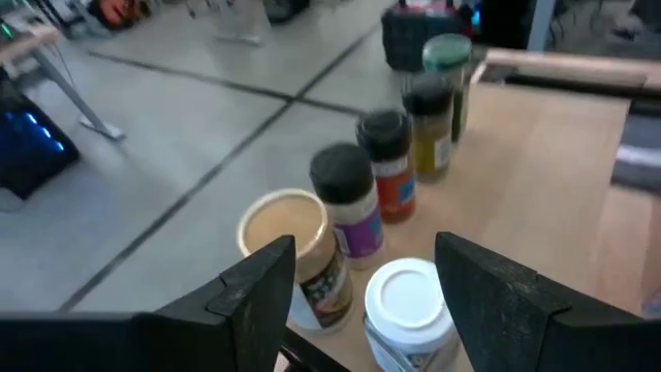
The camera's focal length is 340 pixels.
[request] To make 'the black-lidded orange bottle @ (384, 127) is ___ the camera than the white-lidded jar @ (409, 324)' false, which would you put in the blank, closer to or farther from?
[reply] Closer to.
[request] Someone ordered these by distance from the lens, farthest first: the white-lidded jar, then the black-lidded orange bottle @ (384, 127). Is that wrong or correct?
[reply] Wrong.
